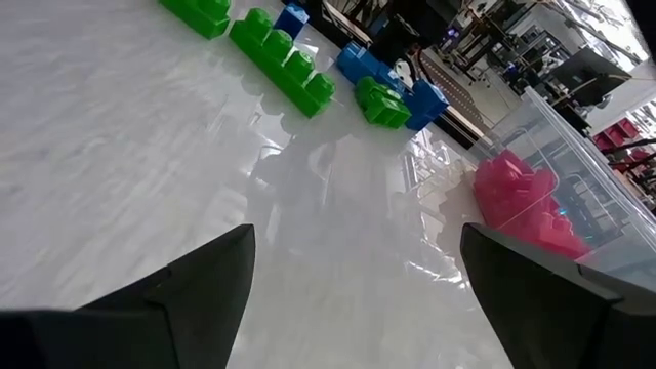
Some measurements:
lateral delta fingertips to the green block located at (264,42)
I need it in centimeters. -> left 8 cm
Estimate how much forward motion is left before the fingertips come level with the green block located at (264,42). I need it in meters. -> 0.28 m
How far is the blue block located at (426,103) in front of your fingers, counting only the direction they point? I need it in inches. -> 16 in
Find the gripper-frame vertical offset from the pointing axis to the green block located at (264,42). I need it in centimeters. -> up 7 cm
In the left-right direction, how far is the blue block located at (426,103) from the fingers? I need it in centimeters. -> right 14 cm
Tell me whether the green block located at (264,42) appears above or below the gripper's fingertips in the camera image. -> above
